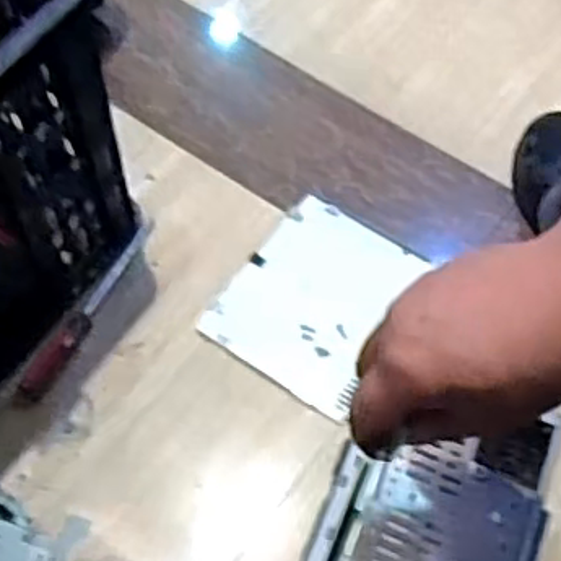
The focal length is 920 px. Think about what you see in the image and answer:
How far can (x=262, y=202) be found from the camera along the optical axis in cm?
89.4

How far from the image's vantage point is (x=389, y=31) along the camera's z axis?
0.99 metres

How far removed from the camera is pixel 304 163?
0.92 m

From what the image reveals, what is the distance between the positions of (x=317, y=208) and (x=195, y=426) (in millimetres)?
245

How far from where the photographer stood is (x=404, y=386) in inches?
14.92

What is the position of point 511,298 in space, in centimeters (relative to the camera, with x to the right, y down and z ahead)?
(9.4, 0.7, 36.9)

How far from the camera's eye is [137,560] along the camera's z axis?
71.8 cm

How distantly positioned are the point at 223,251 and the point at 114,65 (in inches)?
9.66

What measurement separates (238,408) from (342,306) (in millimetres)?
133

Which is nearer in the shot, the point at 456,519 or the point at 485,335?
the point at 485,335

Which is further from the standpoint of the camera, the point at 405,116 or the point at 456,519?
the point at 405,116

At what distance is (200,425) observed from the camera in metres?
0.77

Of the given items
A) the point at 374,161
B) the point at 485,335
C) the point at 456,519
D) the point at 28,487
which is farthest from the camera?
the point at 374,161

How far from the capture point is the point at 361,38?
0.99 meters

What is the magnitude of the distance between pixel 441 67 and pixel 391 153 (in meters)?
0.13

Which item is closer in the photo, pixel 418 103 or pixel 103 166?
pixel 103 166

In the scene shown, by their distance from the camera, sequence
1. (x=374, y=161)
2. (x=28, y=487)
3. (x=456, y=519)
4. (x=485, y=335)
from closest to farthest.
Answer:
(x=485, y=335) → (x=456, y=519) → (x=28, y=487) → (x=374, y=161)

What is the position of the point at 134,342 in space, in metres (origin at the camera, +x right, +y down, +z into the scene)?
(-0.128, 0.055, 0.810)

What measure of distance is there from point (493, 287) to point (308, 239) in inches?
19.37

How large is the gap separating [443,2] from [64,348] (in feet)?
1.85

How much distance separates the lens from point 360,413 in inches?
16.06

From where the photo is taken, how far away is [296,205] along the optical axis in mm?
888

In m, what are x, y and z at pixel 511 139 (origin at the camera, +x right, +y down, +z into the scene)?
(0.233, -0.142, 0.927)
